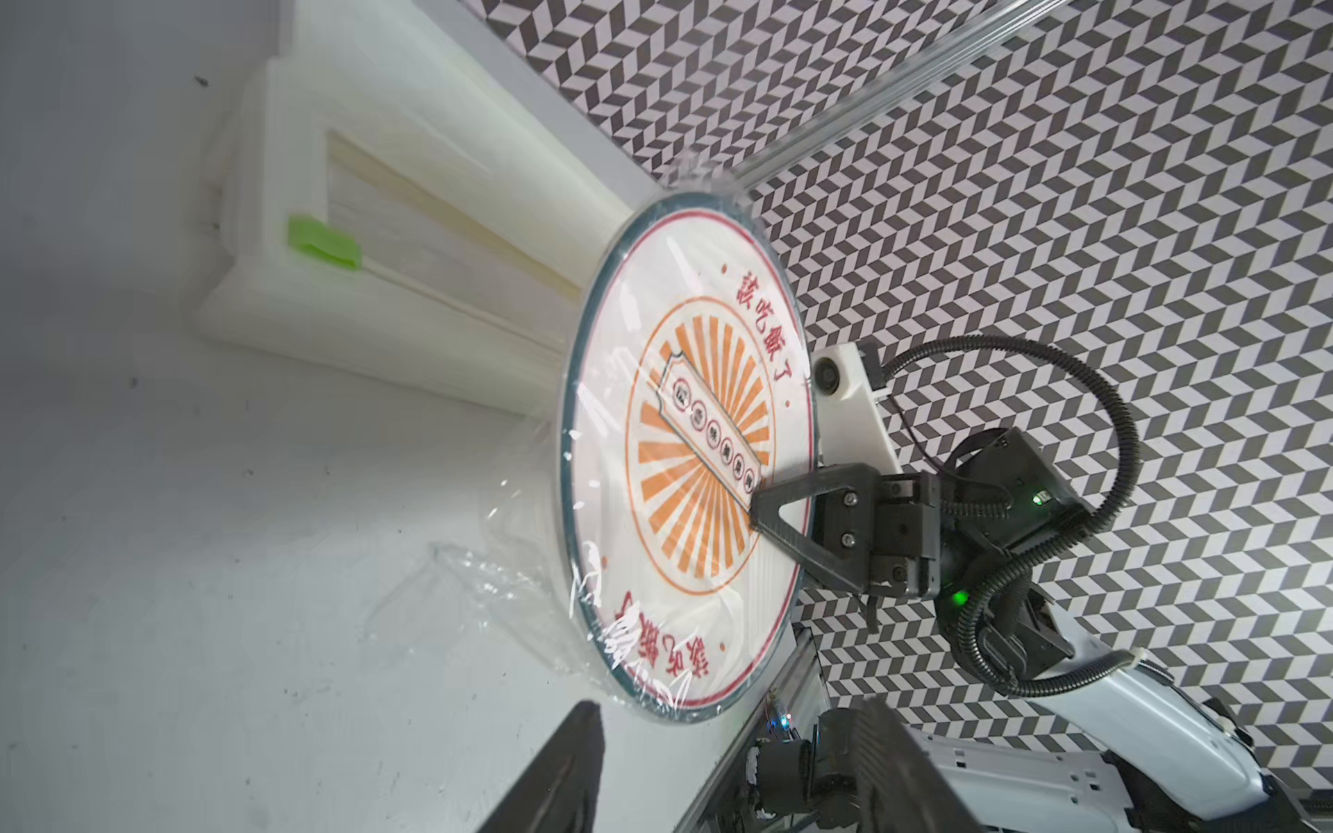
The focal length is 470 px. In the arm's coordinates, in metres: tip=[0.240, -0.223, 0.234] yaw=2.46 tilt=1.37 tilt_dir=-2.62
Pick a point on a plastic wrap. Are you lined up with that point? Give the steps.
Plastic wrap: pixel (627, 574)
Where the gripper would land, going straight down: (196, 764)
Offset right in the picture: about 0.022 m
Offset up in the picture: about 0.038 m
Picture right, in the arm's axes = (cos(yaw), sin(yaw)) = (cos(2.46), sin(2.46)) = (-0.777, 0.630)
Picture up, in the arm's axes = (-sin(yaw), cos(yaw)) = (-0.630, -0.777)
Move = offset right * picture right + offset up * picture up = 0.022 * (-0.777, 0.630) + 0.038 * (-0.630, -0.777) = (-0.041, -0.016) m
Goal = tip + move = (0.240, -0.223) + (-0.041, -0.016) = (0.199, -0.239) m
Length of the move = sqrt((-0.041)^2 + (-0.016)^2) = 0.044 m
Lined up (within 0.02 m)? 0.044 >= 0.02, so no
